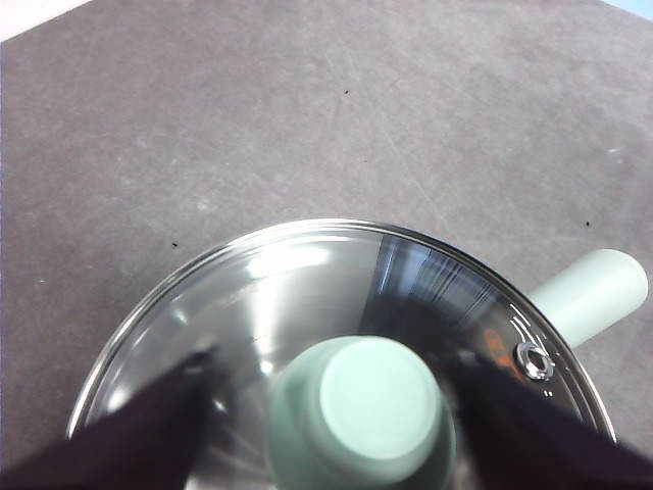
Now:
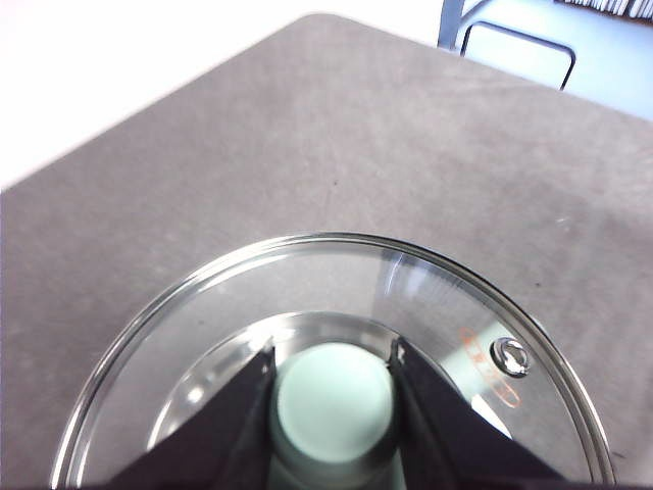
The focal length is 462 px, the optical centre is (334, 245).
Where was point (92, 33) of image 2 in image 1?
out of view
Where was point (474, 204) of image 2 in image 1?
[513, 126]
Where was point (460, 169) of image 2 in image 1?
[496, 85]
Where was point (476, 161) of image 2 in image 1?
[515, 77]
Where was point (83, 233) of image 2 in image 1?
[31, 132]
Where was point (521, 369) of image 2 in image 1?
moved
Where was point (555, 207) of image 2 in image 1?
[606, 135]
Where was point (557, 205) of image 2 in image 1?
[609, 133]
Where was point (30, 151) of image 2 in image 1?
out of view
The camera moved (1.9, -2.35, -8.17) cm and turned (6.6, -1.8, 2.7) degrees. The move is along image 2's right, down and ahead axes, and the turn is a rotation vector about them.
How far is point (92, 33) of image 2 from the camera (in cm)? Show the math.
In image 1: out of view, so can't triangulate
Estimated depth ~ 50.6 cm
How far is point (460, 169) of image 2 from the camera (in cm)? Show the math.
In image 1: (496, 85)
Lens distortion: small
Without the rotation = (496, 85) rotated by (-6.6, 1.8, -2.7) degrees = (500, 134)
Disparity in x = 500 - 460 = 40 px
Pixels from centre = 500 - 334 = 166 px
Depth = (focal length * move right - pixels from centre * move ahead) / disparity = (462 * 1.9 - 166 * (-8.17)) / 40 = (877.8 - (-1356.22)) / 40 = 2234.02 / 40 = 55.9 cm
